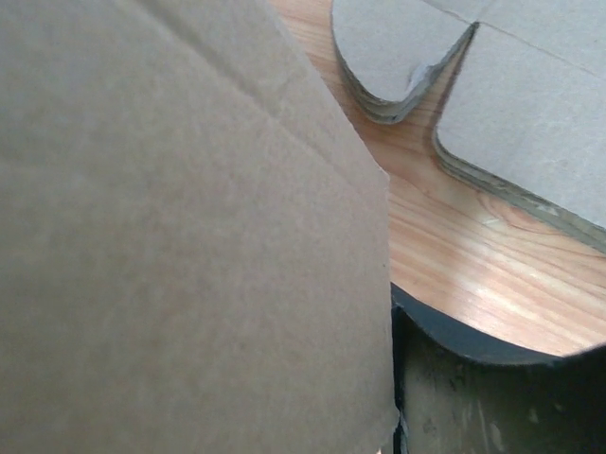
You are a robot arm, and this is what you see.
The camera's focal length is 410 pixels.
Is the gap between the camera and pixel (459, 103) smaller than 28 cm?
Yep
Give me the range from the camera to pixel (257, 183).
Approx. 7.1 cm
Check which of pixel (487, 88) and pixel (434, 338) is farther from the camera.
Pixel (487, 88)
